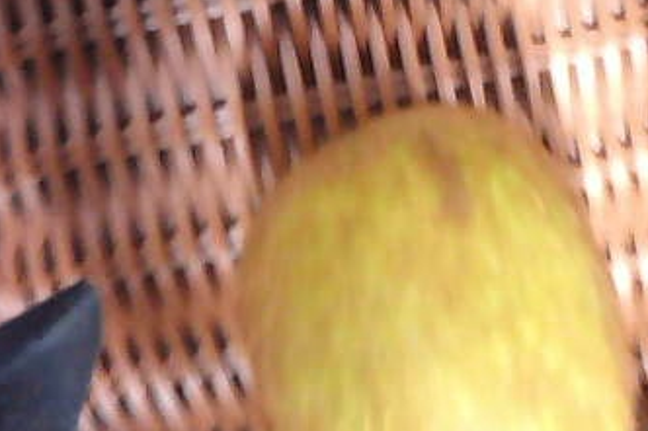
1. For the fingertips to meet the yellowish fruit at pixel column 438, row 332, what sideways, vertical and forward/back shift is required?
0.0 cm to the left / 0.1 cm down / 0.5 cm back
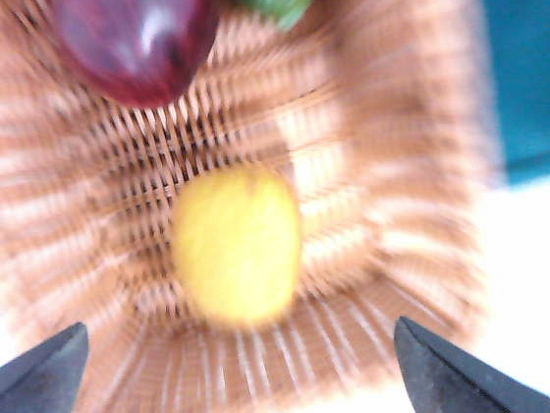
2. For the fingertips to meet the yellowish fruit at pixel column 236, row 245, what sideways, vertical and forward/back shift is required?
0.4 cm to the left / 0.1 cm up / 5.9 cm forward
